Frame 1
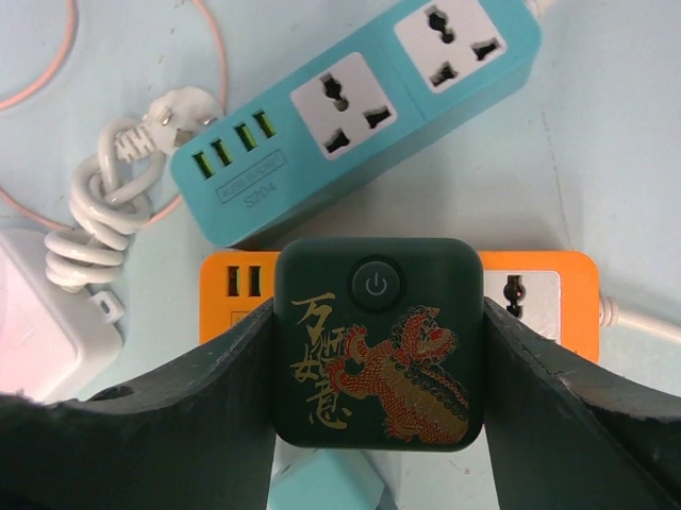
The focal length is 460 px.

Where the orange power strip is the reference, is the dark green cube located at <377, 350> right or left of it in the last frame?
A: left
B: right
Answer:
B: right
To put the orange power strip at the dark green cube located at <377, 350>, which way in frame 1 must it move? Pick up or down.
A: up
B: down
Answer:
B: down
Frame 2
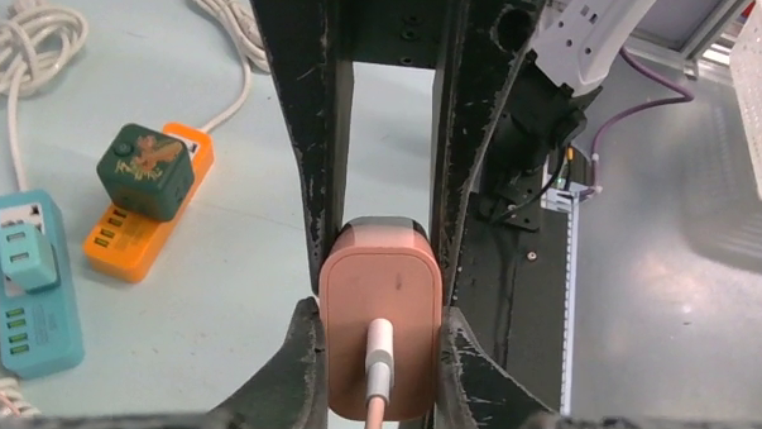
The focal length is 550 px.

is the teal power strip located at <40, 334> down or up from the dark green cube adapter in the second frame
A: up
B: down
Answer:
B: down
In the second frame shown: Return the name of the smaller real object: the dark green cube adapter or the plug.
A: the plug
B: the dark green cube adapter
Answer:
A: the plug
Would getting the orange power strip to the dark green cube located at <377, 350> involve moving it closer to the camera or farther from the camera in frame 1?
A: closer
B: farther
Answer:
A: closer
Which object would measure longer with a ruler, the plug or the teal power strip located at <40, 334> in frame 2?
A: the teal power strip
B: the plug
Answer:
A: the teal power strip
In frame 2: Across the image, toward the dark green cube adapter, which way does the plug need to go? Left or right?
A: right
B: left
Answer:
A: right
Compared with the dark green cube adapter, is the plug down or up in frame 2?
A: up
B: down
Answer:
B: down
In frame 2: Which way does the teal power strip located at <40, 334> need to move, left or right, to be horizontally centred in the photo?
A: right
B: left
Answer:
A: right
